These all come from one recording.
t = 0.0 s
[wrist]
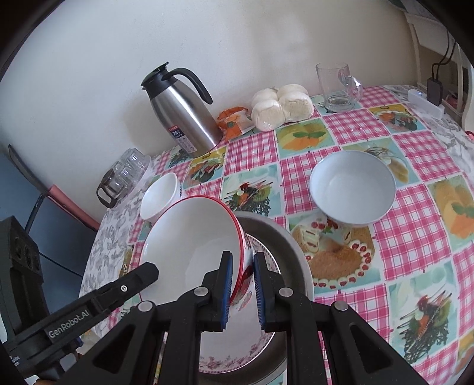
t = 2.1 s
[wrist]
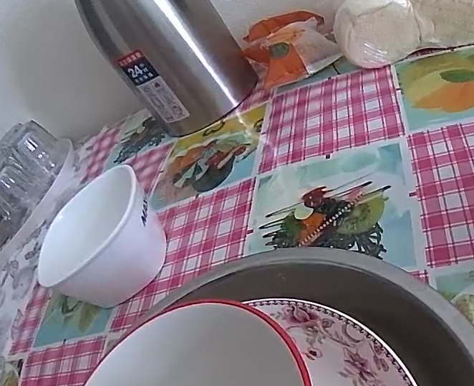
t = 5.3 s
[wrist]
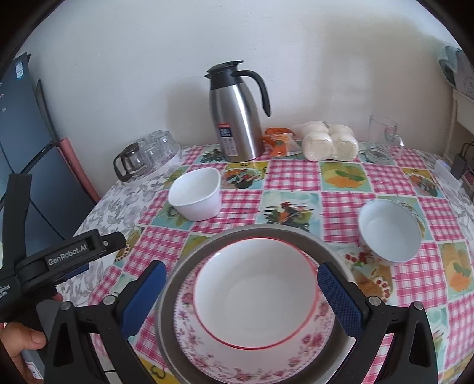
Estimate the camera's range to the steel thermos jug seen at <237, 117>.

Around 41.4 cm.

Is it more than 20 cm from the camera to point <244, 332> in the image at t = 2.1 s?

No.

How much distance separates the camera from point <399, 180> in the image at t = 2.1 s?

Around 28.2 cm.

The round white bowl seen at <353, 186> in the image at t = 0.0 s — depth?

Around 21.2 cm.

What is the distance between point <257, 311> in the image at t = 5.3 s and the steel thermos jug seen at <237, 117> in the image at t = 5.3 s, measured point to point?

Around 41.5 cm.

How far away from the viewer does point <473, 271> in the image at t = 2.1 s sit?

Around 20.8 cm.

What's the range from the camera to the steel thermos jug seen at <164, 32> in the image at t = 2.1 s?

Around 42.8 cm.

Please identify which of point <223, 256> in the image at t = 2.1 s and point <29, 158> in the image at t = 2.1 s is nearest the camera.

Point <223, 256> in the image at t = 2.1 s.

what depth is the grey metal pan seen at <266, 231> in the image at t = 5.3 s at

Around 24.6 cm.

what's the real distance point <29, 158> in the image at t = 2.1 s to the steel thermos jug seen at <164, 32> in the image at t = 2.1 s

Around 31.9 cm.

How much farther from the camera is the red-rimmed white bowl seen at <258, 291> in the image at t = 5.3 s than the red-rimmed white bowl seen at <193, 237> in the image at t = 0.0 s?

2.8 cm.

